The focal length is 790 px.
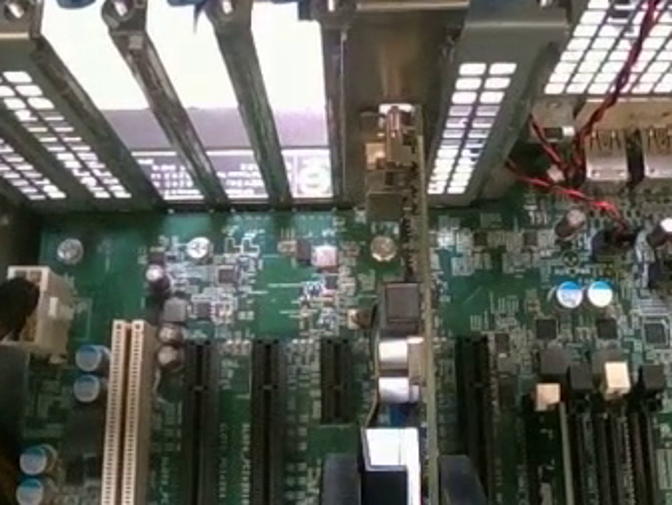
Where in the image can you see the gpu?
(393, 354)

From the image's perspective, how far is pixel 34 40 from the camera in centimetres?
15.1

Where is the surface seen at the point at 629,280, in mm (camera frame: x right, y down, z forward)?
(92, 9, 245)

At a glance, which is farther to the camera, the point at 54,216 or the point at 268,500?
the point at 54,216

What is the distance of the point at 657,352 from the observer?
239mm

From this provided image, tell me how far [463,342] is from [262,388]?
0.205 feet

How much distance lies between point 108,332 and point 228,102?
0.096 metres

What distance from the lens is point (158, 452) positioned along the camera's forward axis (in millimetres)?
233

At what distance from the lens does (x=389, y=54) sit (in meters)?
0.161

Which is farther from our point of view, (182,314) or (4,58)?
(182,314)

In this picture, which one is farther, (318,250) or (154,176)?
(318,250)

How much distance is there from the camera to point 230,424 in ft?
0.772

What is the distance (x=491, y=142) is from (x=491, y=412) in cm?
8.1

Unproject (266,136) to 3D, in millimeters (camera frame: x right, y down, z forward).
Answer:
(-18, -30, 202)

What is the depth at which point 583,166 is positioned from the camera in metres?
0.241

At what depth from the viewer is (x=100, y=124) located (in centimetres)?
19.1

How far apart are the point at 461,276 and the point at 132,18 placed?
135 millimetres

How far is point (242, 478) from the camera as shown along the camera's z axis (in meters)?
0.231
